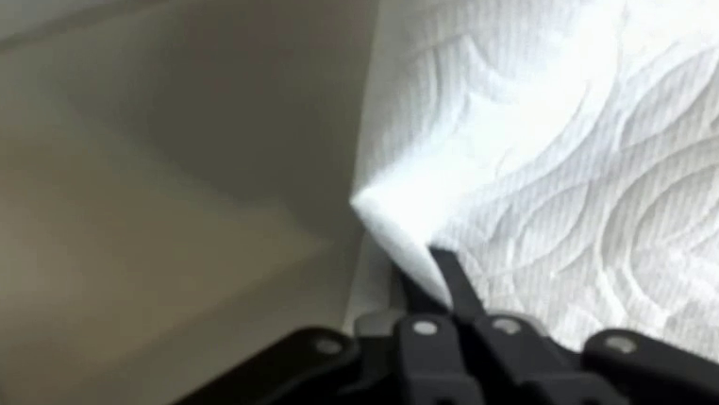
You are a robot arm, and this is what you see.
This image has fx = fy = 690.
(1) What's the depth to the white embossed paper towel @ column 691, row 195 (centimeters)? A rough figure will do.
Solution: 16 cm
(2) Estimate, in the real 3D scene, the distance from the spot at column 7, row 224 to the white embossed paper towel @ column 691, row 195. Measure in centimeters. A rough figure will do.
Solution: 17 cm
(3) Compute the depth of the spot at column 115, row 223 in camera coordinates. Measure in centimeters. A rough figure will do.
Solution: 18 cm
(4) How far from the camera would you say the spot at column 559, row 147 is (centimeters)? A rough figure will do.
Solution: 16 cm
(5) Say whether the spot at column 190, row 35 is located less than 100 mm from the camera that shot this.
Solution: no
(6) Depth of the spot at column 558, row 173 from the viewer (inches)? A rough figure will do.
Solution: 6 in
